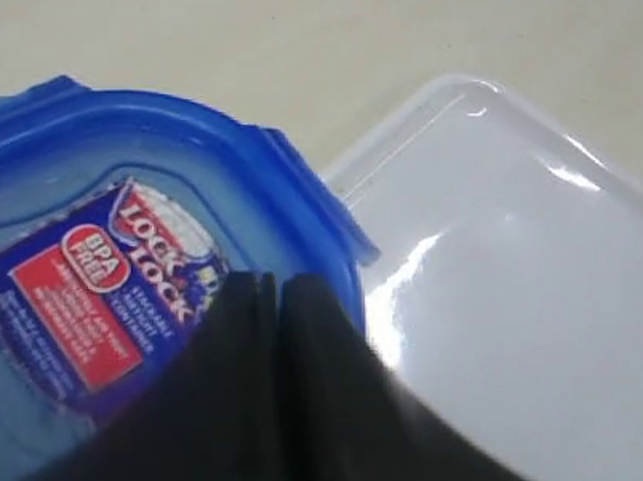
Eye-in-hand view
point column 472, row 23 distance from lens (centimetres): 43.9
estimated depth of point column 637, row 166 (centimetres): 39.8
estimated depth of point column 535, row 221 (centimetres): 37.3
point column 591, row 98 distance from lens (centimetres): 42.0
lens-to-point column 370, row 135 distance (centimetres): 38.3
